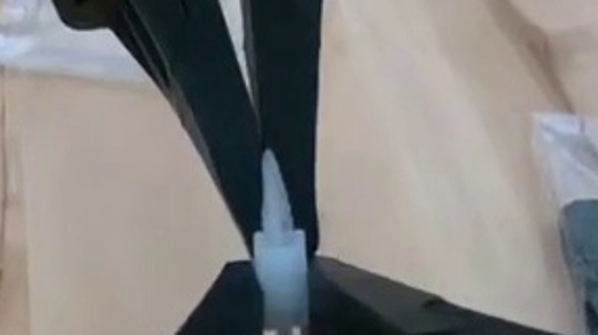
Query: The spot at x=44, y=46 is how far from the camera in inches? Just the number.
Result: 13.9
Query: Of the two, the spot at x=551, y=9 and the spot at x=542, y=288, which is closest to the camera?
Result: spot at x=542, y=288
Query: camera to the spot at x=284, y=150 distance pls
Answer in inches. Just the number.
Result: 4.4
Query: Depth estimate for the spot at x=546, y=55, please. Answer in inches. Just the number.
Result: 14.6
Query: depth from camera for the spot at x=576, y=1
Answer in inches. Just the number.
Result: 15.5
Query: I'd like to know the distance between the spot at x=44, y=46 and the spot at x=284, y=150. Answer in inches. Just the number.
Result: 11.2
Query: Please tell me the depth of the spot at x=476, y=84 as seen from the camera. Answer in inches. Just the number.
Result: 14.1
Query: Let me check the distance from the spot at x=476, y=84 to the spot at x=542, y=288. Answer in inches. Just the number.
Result: 4.4
